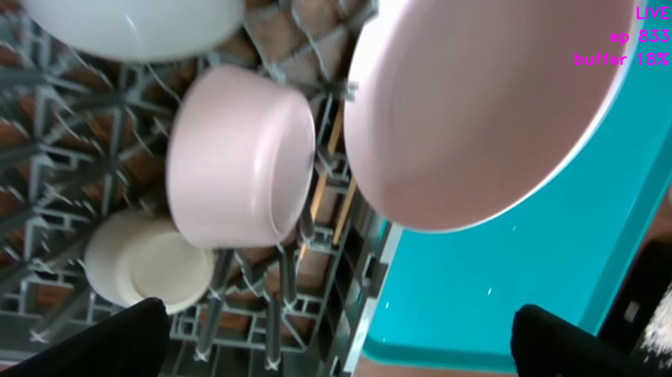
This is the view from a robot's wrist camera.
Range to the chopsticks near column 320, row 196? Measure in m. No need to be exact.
0.30m from the camera.
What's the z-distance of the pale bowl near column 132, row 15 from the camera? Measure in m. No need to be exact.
It's about 0.18m away.
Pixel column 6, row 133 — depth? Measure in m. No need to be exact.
0.27m.
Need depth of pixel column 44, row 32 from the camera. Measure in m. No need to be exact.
Roughly 0.26m.
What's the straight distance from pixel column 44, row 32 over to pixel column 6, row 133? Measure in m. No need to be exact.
Straight line: 0.08m.
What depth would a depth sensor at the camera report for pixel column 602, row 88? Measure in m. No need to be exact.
Around 0.13m.
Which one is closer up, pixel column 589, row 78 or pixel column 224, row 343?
Pixel column 589, row 78, by the look of it.
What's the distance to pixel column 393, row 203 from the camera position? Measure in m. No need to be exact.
Estimated at 0.22m.
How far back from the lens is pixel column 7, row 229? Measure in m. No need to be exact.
Roughly 0.29m.
